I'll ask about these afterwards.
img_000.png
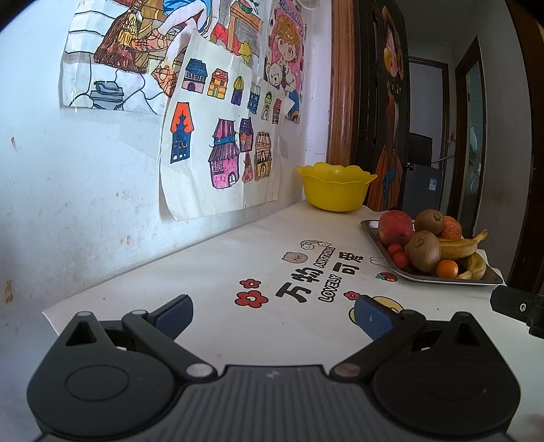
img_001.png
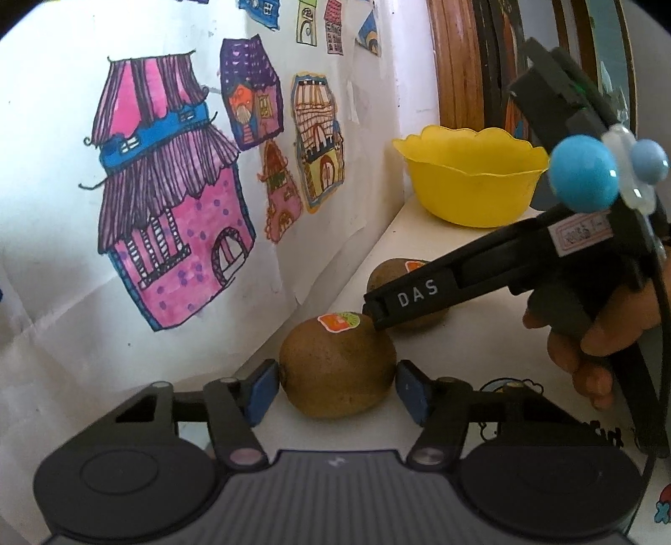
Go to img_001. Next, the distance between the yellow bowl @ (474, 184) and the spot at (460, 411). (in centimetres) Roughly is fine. ~30 centimeters
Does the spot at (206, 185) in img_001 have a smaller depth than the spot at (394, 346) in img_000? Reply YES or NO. NO
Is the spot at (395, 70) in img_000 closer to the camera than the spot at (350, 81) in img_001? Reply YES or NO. NO
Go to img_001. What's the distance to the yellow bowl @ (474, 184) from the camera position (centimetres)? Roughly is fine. ~31 centimeters
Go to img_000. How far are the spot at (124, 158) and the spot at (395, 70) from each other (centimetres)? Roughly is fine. ~149 centimeters
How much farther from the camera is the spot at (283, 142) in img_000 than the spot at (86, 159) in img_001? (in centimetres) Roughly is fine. 53 centimeters
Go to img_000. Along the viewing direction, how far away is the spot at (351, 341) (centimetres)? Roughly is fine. ~18 centimeters
